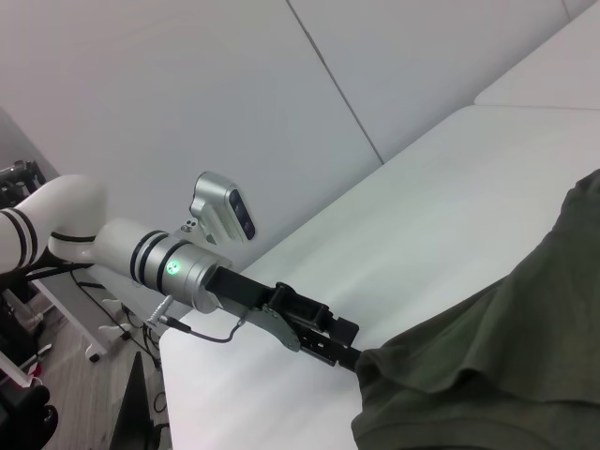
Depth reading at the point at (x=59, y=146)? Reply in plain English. 77.3 cm or so.
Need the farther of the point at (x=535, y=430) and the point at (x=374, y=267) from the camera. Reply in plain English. The more distant is the point at (x=374, y=267).
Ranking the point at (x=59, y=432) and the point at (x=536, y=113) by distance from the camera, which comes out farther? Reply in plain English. It would be the point at (x=59, y=432).
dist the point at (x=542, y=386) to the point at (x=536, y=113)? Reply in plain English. ~45.2 cm
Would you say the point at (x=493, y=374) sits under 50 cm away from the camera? yep
